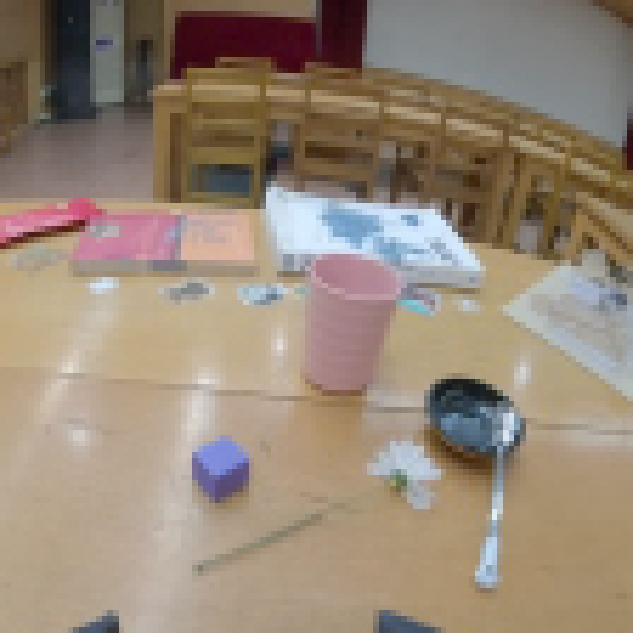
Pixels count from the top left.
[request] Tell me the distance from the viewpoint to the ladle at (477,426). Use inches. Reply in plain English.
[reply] Approximately 16.1 inches.
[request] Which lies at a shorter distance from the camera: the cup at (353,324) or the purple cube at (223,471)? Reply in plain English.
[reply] That would be the purple cube.
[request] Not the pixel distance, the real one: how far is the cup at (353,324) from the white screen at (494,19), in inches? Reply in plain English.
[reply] Best guess: 273.7 inches.
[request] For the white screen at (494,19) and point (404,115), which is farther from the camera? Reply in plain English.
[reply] The white screen at (494,19) sits farther back.
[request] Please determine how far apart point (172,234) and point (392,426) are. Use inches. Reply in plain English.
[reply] My estimate is 15.4 inches.
